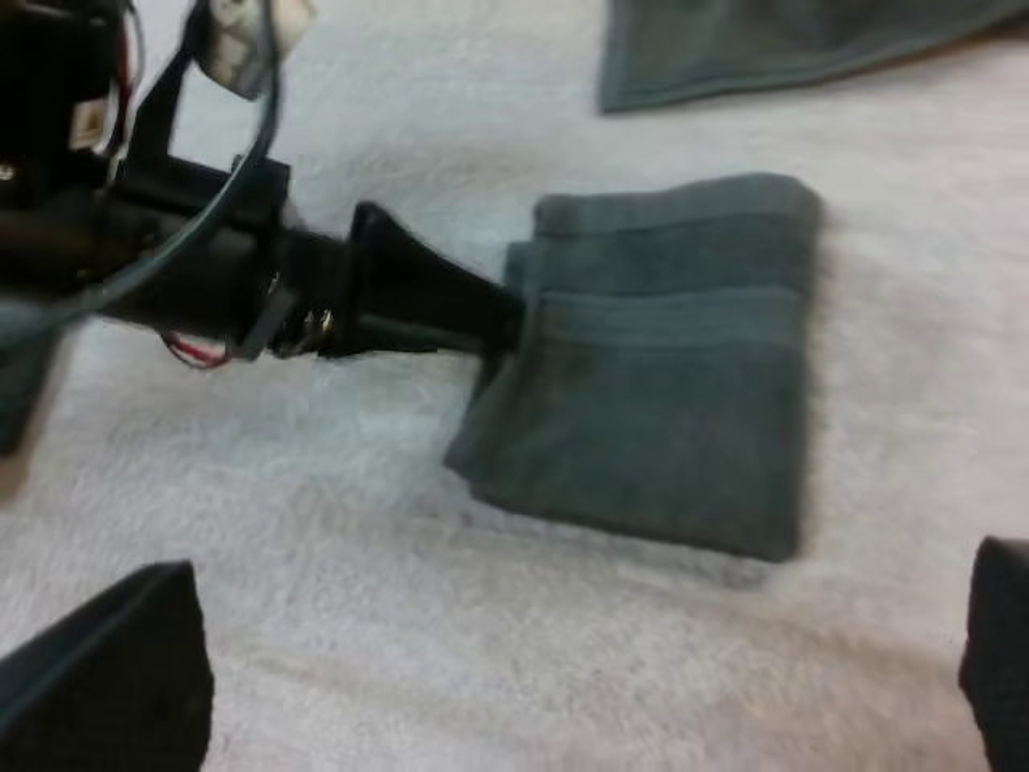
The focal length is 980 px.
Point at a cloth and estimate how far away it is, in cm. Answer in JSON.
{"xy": [645, 409], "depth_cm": 42.8}
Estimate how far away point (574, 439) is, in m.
0.433
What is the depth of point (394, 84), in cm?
54.5
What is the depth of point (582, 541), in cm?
41.9
